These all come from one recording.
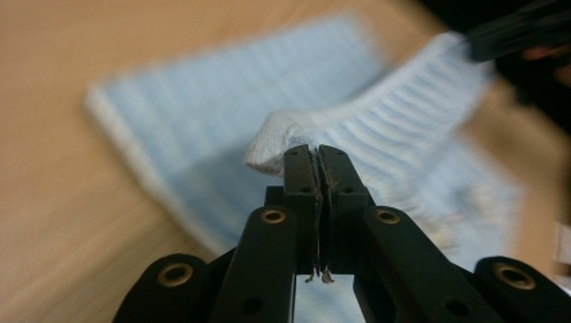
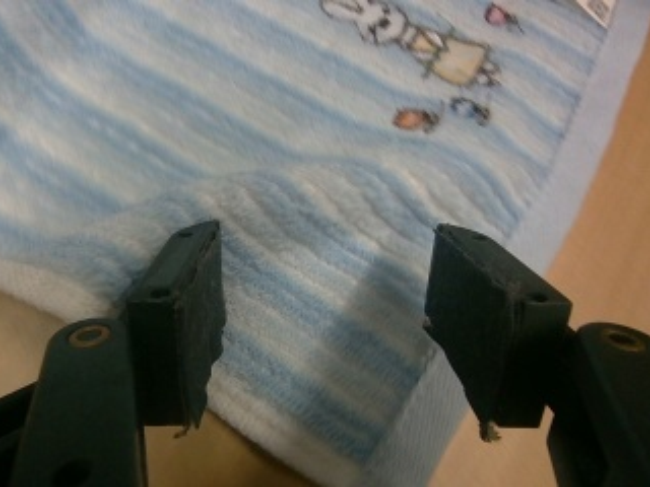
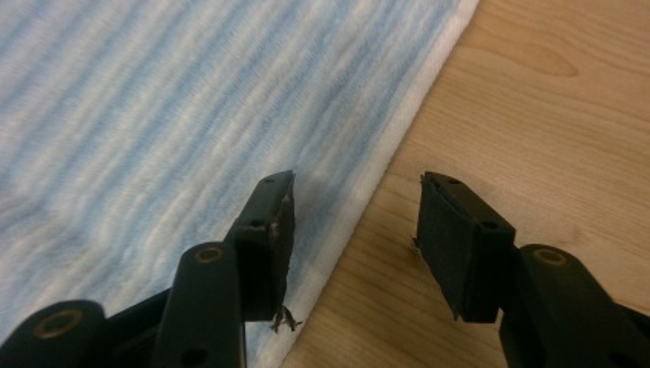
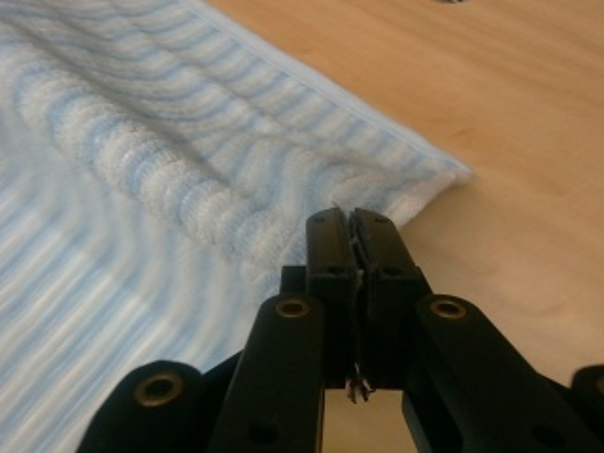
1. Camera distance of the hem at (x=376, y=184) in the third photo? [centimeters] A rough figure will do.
around 12 cm
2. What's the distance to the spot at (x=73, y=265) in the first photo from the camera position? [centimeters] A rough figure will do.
around 12 cm
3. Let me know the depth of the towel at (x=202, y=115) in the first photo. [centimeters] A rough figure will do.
around 18 cm
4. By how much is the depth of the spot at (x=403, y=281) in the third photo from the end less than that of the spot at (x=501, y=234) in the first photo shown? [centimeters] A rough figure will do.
12 cm
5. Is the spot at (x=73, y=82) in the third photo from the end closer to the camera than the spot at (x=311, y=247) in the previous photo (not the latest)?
no
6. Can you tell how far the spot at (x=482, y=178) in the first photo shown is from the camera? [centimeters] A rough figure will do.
around 26 cm
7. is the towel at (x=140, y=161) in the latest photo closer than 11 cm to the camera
no
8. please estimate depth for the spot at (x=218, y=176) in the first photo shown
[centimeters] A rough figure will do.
around 17 cm
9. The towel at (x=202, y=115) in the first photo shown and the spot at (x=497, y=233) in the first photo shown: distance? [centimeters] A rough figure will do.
around 24 cm
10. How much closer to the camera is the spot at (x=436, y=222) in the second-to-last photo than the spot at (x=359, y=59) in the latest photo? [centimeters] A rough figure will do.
16 cm
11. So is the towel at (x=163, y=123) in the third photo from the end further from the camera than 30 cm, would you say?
no
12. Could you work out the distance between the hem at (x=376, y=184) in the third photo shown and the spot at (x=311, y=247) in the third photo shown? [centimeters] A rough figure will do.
around 3 cm
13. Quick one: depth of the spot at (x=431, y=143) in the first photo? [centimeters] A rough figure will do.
around 25 cm
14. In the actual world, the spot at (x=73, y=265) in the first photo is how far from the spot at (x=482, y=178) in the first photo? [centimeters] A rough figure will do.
around 30 cm
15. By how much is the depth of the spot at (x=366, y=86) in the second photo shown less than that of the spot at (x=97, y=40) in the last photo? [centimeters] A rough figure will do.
9 cm
